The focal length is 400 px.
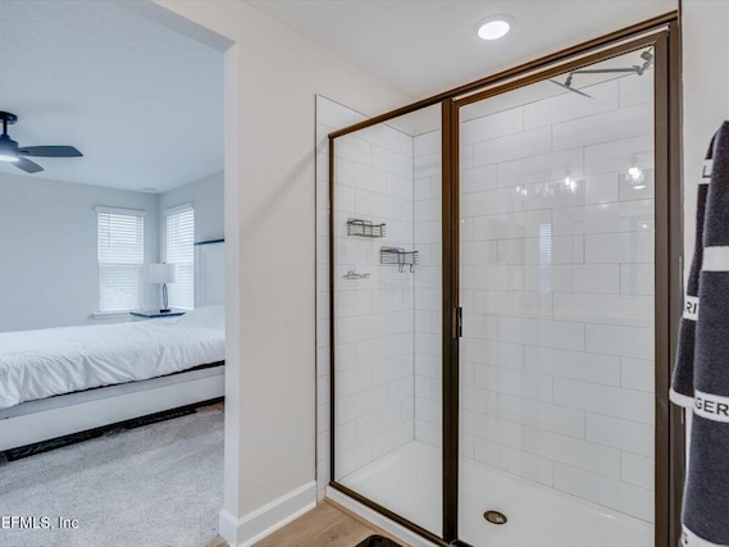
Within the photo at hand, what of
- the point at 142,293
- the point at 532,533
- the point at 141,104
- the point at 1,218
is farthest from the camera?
the point at 142,293

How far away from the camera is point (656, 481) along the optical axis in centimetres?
122

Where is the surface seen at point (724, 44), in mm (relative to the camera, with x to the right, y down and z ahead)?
(754, -482, 867)

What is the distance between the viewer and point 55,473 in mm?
2409

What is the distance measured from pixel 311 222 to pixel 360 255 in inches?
16.5

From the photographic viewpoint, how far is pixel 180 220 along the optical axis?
5.70 m

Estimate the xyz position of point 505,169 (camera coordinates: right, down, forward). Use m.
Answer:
(0.83, -0.61, 2.38)

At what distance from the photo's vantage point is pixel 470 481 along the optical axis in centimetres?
222

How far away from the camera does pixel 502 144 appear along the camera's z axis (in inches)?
94.0

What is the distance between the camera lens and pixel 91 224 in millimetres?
5447

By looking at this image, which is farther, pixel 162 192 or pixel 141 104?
pixel 162 192

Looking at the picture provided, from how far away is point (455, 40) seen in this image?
2179mm

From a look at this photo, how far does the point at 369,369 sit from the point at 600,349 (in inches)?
49.7

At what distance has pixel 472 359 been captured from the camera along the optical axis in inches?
99.5

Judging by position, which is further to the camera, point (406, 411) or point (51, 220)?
point (51, 220)

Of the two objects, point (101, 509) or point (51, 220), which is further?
point (51, 220)

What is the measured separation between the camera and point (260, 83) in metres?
1.87

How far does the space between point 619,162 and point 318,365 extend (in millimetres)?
1846

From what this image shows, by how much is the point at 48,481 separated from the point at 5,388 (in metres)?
0.69

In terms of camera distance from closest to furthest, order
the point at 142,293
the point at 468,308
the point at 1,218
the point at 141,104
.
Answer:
1. the point at 468,308
2. the point at 141,104
3. the point at 1,218
4. the point at 142,293

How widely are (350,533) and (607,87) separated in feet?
8.19

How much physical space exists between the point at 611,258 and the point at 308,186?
5.21ft

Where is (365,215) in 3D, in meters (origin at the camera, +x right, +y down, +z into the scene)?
(0.00, -0.36, 2.45)
